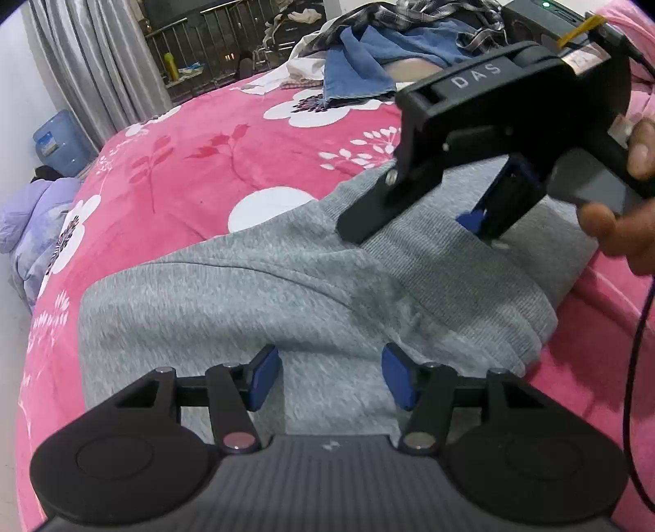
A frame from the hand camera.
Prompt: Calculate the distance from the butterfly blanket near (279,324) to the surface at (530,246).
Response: I'd need a view that shows the butterfly blanket, and this one doesn't.

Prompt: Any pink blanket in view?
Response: yes

